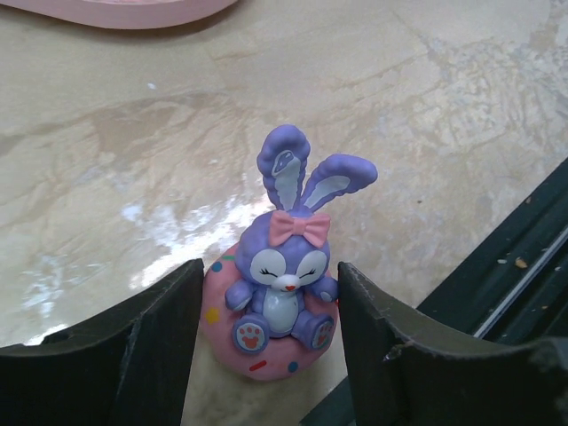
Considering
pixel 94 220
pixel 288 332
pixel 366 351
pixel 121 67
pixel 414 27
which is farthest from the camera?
pixel 414 27

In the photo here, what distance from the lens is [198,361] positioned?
15.1 centimetres

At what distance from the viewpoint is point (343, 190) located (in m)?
0.11

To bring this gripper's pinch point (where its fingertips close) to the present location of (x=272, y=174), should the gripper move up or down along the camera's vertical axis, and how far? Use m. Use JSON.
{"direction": "up", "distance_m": 0.037}

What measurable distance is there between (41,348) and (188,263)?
0.251ft

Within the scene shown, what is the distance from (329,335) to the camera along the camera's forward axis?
0.455 feet

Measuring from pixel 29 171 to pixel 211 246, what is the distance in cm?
9.0

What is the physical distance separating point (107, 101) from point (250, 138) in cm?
7.5

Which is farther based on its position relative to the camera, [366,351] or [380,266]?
[380,266]

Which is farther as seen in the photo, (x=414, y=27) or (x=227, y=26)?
(x=414, y=27)

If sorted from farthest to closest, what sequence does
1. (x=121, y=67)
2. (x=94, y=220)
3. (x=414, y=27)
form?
(x=414, y=27), (x=121, y=67), (x=94, y=220)

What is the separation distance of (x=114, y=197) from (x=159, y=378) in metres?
0.10

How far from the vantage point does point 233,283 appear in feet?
0.43

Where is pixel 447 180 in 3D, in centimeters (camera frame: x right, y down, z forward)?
(9.6, -2.2, 21.0)

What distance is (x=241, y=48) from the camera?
0.671 feet

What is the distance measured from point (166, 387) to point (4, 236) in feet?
0.34

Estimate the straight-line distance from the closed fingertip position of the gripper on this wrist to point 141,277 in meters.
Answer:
0.06

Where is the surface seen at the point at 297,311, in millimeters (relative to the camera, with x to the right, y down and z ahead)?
(3, 37, 135)

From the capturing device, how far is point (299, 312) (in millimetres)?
137

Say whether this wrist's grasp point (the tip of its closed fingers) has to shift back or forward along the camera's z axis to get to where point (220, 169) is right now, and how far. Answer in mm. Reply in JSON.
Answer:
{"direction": "forward", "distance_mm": 31}

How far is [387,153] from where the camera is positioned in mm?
206

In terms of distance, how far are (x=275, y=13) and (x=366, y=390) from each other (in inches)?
8.55

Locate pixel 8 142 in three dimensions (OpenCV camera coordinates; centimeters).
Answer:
(-13.1, -3.4, 15.9)

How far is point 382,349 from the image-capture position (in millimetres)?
86

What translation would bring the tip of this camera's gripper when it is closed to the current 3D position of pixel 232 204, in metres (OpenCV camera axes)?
(-0.020, -0.030, 0.027)

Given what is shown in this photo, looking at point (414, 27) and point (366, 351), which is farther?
point (414, 27)

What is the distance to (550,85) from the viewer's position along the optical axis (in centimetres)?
25.8
